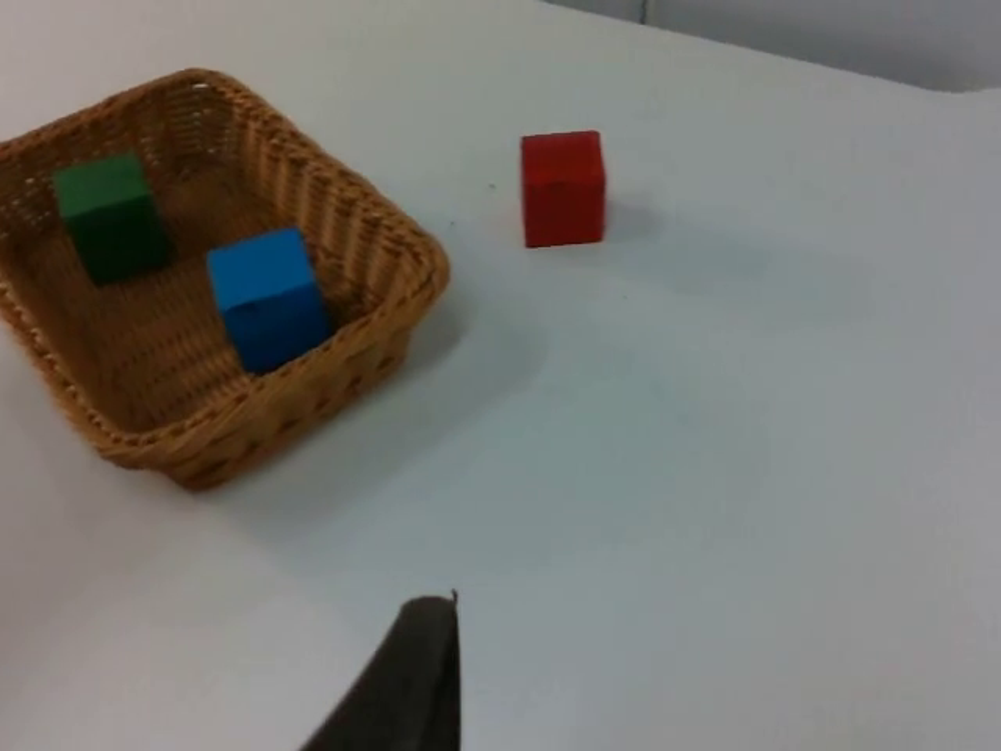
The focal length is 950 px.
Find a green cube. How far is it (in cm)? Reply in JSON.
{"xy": [110, 215], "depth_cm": 54.7}
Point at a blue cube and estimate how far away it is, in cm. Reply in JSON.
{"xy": [269, 301], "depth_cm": 48.6}
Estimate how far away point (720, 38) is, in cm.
77.1
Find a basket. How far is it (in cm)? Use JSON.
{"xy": [136, 360], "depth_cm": 53.4}
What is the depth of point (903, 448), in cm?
47.6
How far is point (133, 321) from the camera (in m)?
0.56
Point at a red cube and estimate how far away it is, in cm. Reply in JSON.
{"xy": [560, 163], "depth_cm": 56.3}
